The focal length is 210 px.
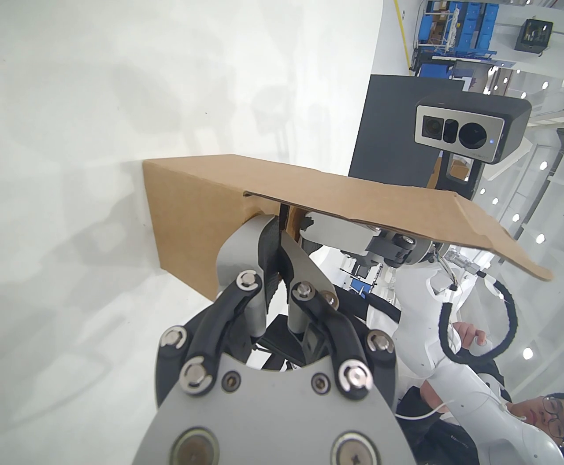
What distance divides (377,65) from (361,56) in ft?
11.168

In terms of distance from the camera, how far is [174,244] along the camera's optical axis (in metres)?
0.139

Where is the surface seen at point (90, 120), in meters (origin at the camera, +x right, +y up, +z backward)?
(-0.092, 0.057, -0.098)

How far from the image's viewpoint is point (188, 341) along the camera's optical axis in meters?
0.068

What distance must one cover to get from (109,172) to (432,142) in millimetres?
226

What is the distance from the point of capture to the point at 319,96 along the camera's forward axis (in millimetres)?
283

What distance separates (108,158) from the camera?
11.0cm

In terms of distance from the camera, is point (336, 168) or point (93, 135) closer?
point (93, 135)

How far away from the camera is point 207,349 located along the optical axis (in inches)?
2.45

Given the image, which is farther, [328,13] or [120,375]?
[328,13]

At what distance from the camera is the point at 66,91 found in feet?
0.284

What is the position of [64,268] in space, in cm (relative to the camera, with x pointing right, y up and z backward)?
(-11.4, -1.8, -10.7)

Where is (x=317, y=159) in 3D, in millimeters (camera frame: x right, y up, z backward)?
(70, 126, -346)

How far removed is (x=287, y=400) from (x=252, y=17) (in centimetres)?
23.7

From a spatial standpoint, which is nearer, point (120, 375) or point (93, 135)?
point (93, 135)

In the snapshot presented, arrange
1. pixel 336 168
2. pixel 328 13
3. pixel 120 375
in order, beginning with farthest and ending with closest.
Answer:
pixel 336 168 > pixel 328 13 > pixel 120 375

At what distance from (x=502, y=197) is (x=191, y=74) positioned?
28.042 feet

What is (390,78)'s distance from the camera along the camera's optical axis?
836mm

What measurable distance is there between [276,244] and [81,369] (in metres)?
0.155

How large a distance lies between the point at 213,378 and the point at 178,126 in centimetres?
14.7

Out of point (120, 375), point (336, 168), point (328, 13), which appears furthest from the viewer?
point (336, 168)

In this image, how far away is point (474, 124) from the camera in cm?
13.0

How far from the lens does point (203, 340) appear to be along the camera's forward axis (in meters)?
0.064
